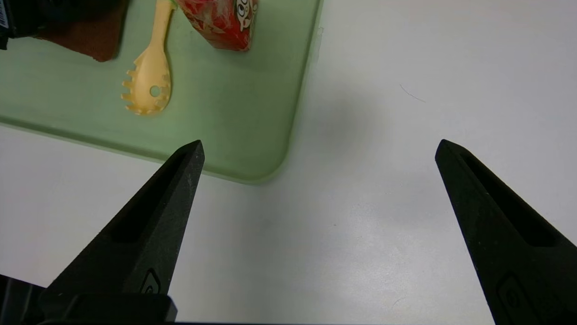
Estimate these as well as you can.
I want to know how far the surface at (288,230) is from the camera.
Around 0.257 meters.
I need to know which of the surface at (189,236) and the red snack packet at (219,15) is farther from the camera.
The surface at (189,236).
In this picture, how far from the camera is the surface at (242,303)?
Around 0.262 meters.
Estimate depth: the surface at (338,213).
Around 0.251 meters.
